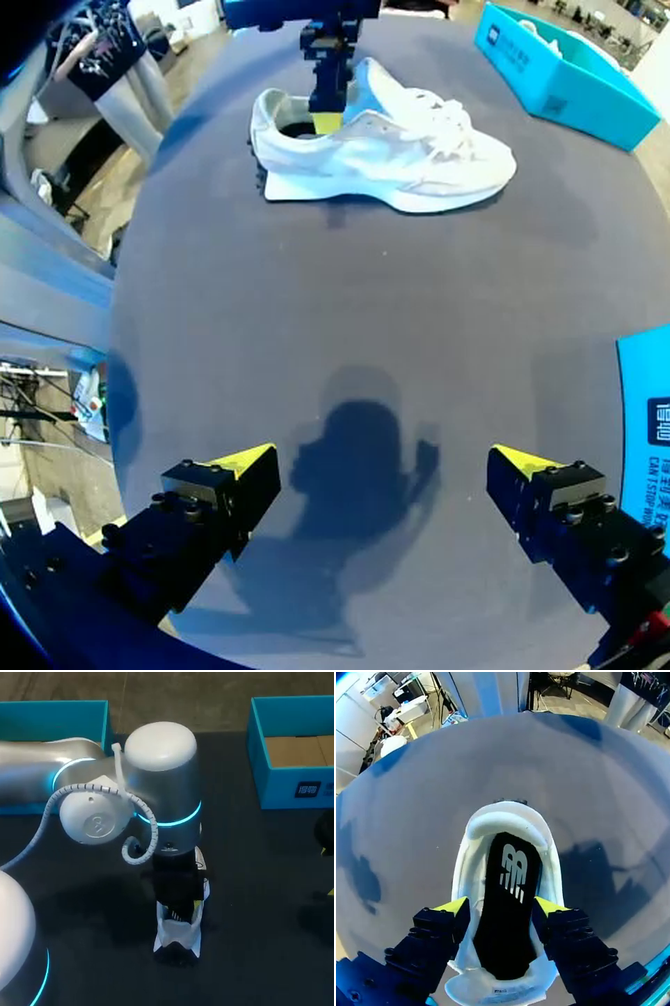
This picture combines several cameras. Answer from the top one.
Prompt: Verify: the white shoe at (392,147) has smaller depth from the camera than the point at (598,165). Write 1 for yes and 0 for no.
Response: 1

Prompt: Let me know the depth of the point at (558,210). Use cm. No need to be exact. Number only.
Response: 28

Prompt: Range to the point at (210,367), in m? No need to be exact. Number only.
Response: 0.28

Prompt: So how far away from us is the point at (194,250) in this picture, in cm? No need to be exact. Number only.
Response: 31

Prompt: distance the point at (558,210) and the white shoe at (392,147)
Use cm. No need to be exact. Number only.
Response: 24

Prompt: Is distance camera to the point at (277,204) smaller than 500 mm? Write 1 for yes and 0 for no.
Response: 1

